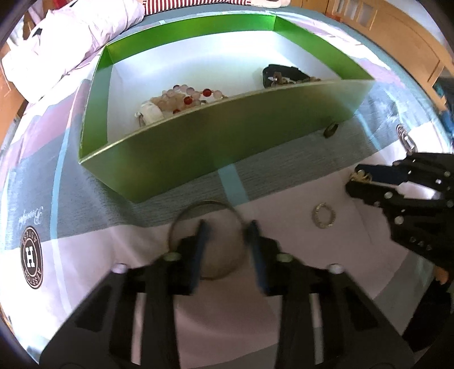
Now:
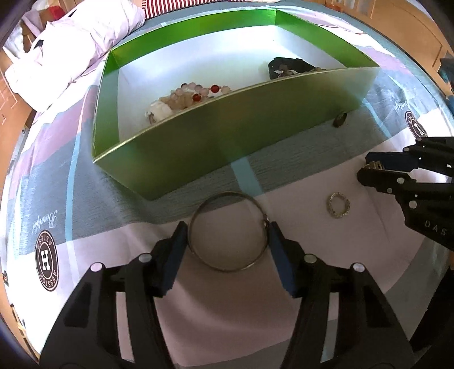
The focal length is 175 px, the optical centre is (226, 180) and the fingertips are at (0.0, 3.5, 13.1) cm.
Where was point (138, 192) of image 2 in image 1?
[124, 194]
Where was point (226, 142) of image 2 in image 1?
[214, 148]
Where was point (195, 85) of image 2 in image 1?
[187, 88]
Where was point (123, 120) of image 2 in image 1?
[113, 119]
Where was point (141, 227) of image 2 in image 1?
[126, 230]
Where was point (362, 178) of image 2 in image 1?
[349, 190]
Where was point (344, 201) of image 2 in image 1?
[330, 212]
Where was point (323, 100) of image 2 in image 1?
[315, 110]
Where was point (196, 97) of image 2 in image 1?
[187, 100]
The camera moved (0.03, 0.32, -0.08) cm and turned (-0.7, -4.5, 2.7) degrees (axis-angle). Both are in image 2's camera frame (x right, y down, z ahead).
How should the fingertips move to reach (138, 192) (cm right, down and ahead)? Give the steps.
Match in image 1: (124, 194)
Lens distortion: too large to triangulate
Estimated depth ≈ 11.3 cm
Right of the camera ≈ -6.3 cm
Down from the camera ≈ 0.8 cm
From the fingertips = (right, down, depth) - fingertips = (-6.3, 0.8, 11.3) - (0.0, 3.5, 13.1) = (-6.3, -2.7, -1.8) cm
Would the fingertips close on that exact spot? no
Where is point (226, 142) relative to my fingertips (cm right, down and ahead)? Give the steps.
Match in image 1: (214, 148)
Lens distortion: small
With the camera's turn undone = (214, 148) rotated by (0.7, 4.5, -2.7) degrees = (226, 146)
Parallax in y = 146 - 142 = 4 px, too small to triangulate
Estimated depth ≈ 11.4 cm
Right of the camera = (x - centre x) * depth / focal length = (226 - 226) * 11.4 / 175 = 0.0 cm
Down from the camera = (y - centre y) * depth / focal length = (142 - 180) * 11.4 / 175 = -2.5 cm
From the fingertips = (right, down, depth) - fingertips = (0.0, -2.5, 11.4) - (0.0, 3.5, 13.1) = (0.0, -6.0, -1.7) cm
Would the fingertips close on that exact spot? no
